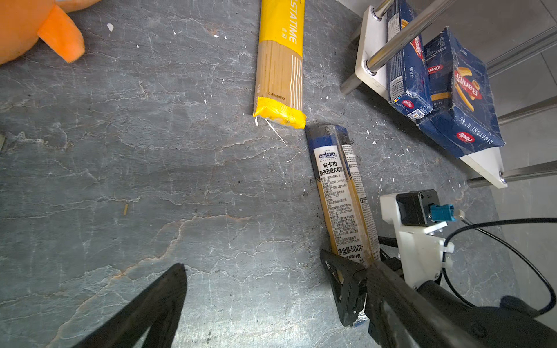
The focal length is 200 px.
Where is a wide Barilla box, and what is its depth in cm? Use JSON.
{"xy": [461, 123], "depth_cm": 31.9}
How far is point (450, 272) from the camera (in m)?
0.40
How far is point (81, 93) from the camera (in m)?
0.21
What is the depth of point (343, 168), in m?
0.30
